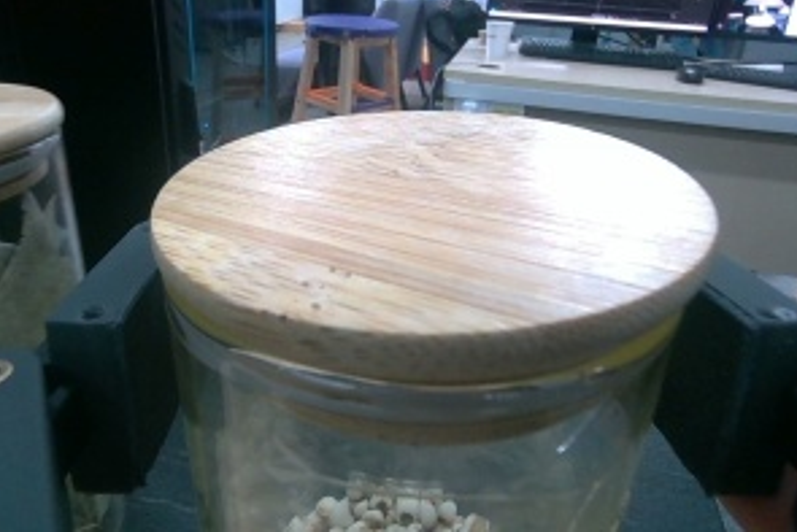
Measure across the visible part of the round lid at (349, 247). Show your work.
Physical size ≈ 6.1 cm
Endpoints: (155, 247), (711, 247)
Apparent size = 711 - 155 = 556 px
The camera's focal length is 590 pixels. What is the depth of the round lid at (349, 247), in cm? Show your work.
Distance = focal length × physical size / apparent size = 590 × 6.1 / 556 = 6.5 cm
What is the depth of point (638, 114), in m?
1.298
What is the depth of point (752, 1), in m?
1.511
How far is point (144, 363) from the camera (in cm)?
7.4
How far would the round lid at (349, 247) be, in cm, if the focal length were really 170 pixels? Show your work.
Distance = focal length × physical size / apparent size = 170 × 6.1 / 556 = 1.9 cm
